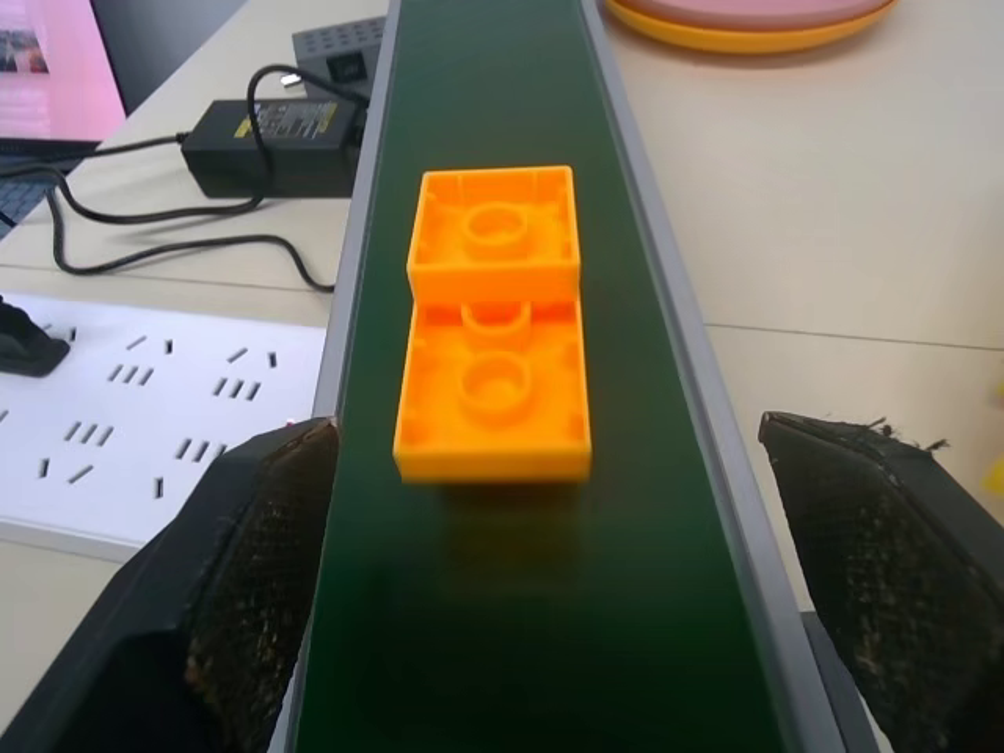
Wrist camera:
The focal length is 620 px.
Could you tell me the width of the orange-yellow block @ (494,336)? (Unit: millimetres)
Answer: 34 millimetres.
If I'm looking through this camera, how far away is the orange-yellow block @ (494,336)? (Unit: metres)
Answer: 0.120 metres.
